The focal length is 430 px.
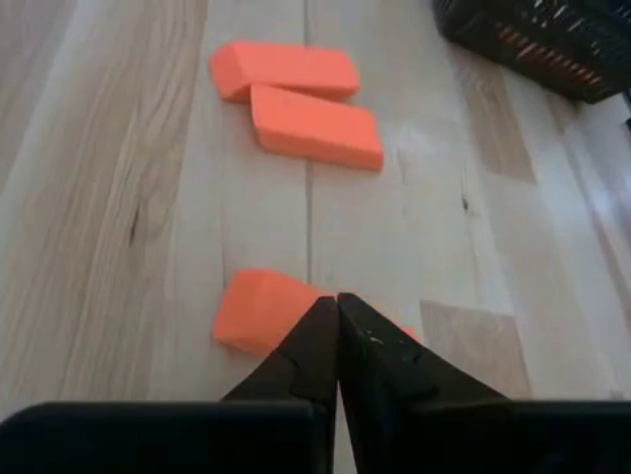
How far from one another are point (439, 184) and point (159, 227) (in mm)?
121

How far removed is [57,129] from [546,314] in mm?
192

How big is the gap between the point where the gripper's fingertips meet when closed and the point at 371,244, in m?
0.050

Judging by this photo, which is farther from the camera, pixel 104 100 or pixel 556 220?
pixel 556 220

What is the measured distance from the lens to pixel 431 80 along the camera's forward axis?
0.224 m

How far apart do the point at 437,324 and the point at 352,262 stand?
3.7 cm

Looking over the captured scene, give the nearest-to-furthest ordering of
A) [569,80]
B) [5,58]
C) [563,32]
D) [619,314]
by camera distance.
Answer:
[5,58]
[619,314]
[563,32]
[569,80]

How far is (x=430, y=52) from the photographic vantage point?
237 millimetres

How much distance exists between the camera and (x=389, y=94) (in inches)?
7.95

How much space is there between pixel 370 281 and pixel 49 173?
0.103m

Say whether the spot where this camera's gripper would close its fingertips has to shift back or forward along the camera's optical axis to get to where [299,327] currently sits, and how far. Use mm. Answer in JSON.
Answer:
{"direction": "back", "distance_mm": 25}

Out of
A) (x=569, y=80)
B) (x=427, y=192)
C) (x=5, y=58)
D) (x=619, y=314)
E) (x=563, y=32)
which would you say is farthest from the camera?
(x=569, y=80)

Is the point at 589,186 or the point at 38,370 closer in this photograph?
the point at 38,370

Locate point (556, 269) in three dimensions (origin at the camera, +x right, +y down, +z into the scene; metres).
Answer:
(0.110, 0.015, 0.197)

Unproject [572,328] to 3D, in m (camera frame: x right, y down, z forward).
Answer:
(0.109, 0.039, 0.182)

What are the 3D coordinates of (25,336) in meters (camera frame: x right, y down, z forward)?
(-0.067, 0.023, 0.095)

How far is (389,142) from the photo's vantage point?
0.608 feet

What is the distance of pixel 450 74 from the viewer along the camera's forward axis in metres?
0.235

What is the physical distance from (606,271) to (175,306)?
208 millimetres

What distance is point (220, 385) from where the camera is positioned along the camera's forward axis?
0.109m

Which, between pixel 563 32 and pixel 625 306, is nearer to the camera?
pixel 625 306

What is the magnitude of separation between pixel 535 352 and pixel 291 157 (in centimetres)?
12.0

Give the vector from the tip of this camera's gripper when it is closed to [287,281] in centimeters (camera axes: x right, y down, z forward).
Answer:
(-1.4, -0.8, 1.1)

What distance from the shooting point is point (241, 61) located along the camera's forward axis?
15.3cm

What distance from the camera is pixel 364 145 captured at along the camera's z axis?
0.162 m

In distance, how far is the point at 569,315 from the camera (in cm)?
18.6

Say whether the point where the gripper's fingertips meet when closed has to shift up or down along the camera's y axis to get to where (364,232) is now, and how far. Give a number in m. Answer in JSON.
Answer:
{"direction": "up", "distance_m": 0.022}
